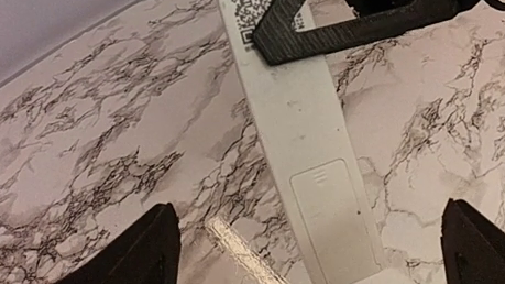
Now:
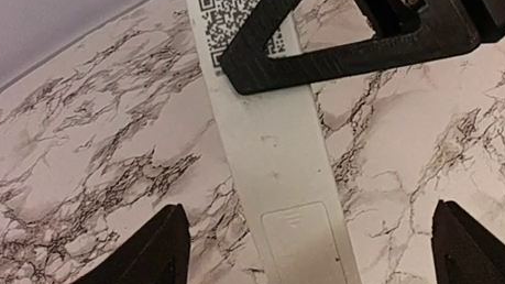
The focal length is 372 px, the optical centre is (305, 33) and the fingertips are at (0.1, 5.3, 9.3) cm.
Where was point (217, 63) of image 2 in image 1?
[247, 40]
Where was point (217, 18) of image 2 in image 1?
[245, 1]
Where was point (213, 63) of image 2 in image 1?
[243, 40]
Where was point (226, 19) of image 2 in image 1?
[252, 2]
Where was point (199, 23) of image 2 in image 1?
[229, 6]
